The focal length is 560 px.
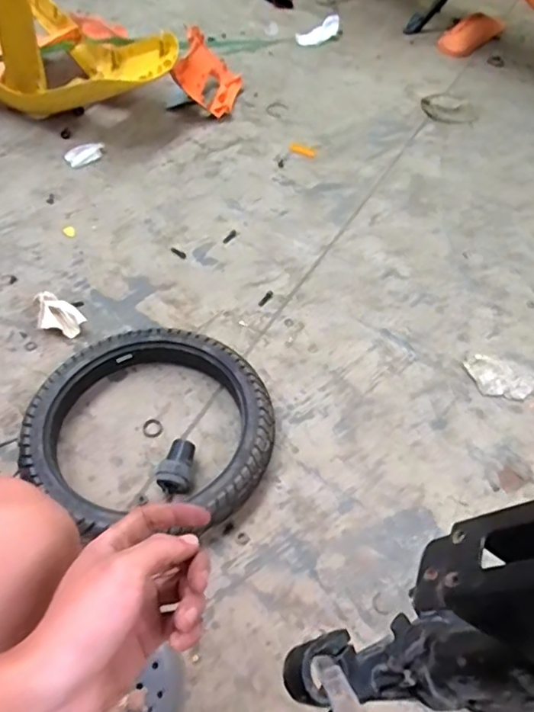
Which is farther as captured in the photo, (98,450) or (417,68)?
(417,68)

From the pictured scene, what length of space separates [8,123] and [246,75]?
0.637 metres

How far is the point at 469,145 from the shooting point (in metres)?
1.402

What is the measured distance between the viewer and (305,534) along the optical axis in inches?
31.77

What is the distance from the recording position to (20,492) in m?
0.382

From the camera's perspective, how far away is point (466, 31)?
174.5cm

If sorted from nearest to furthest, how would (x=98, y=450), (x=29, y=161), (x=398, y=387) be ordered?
1. (x=98, y=450)
2. (x=398, y=387)
3. (x=29, y=161)

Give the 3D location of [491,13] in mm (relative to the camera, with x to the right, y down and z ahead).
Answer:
(719, -1097, 1807)

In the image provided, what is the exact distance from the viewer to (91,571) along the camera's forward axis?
12.63 inches

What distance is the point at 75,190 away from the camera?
1216 millimetres

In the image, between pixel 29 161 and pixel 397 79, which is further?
pixel 397 79

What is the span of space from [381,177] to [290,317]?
0.508 meters

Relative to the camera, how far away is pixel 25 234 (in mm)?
1132

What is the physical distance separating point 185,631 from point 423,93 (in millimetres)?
1617

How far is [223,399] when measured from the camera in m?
0.935

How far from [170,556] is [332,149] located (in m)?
1.248

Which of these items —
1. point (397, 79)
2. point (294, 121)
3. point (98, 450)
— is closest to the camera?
point (98, 450)

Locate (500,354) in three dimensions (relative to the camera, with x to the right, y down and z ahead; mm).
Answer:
(419, -2, 1013)

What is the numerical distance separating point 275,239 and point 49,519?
2.876ft

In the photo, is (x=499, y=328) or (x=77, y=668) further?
(x=499, y=328)

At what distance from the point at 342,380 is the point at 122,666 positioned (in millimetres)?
700

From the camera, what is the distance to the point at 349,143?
4.625 feet

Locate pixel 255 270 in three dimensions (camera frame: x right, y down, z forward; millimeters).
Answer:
(-22, -170, 1119)
